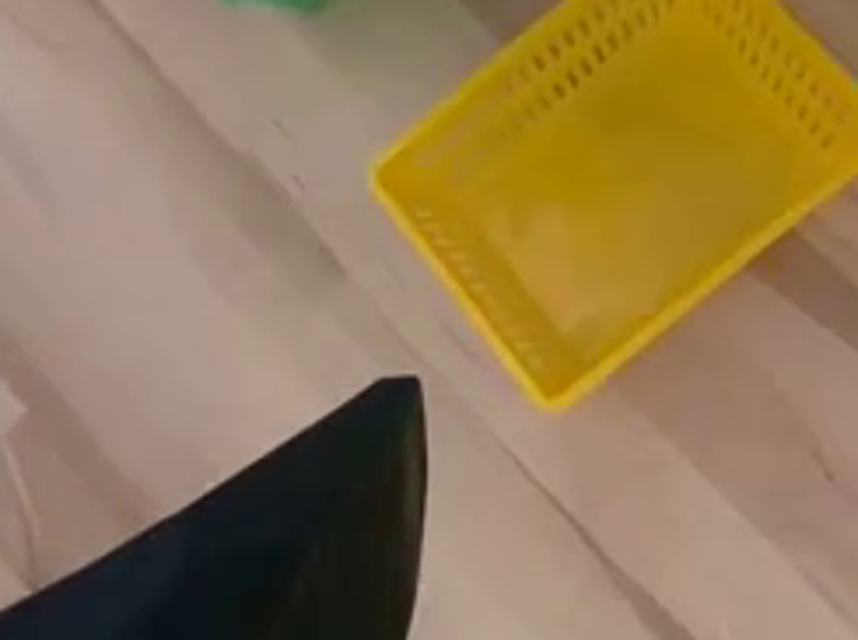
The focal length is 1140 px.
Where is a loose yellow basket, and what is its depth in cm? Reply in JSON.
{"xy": [635, 201], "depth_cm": 45.0}
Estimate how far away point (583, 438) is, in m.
0.439
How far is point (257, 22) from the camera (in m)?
0.492
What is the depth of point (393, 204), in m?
0.408
